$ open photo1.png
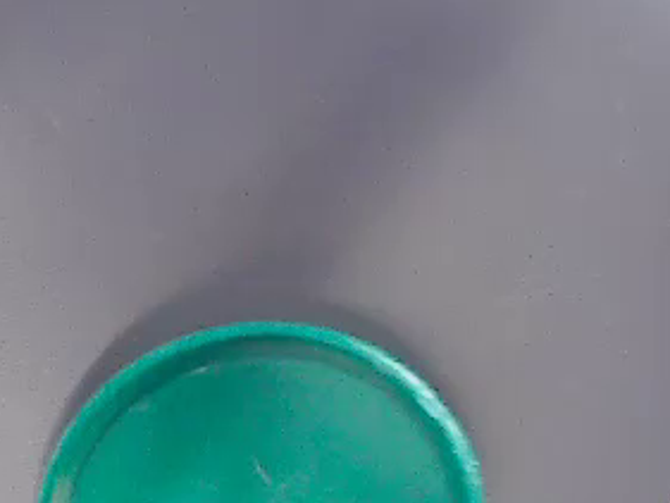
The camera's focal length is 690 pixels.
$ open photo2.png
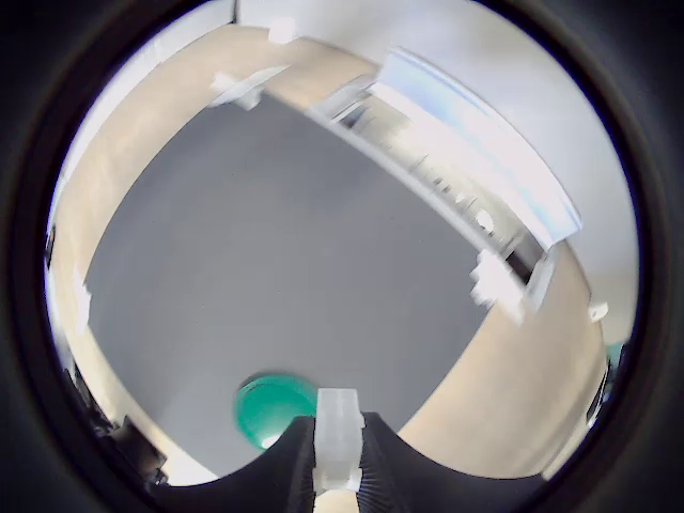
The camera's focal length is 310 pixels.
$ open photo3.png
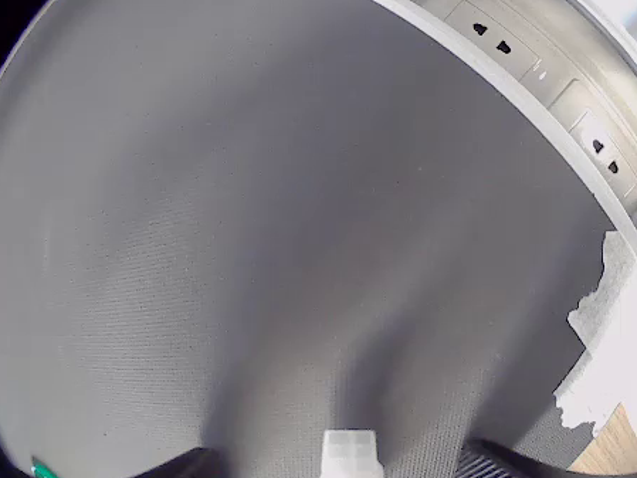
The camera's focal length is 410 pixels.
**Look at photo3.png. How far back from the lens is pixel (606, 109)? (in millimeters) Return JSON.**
{"value_mm": 151}

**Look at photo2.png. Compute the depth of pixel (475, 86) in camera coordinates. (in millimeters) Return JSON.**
{"value_mm": 223}

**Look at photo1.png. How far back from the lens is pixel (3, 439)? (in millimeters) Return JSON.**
{"value_mm": 106}

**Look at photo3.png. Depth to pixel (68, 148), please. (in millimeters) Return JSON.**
{"value_mm": 83}

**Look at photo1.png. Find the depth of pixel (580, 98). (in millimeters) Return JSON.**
{"value_mm": 153}

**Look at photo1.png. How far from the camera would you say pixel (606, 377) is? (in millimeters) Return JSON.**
{"value_mm": 143}

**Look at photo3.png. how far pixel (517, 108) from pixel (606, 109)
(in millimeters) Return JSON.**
{"value_mm": 146}

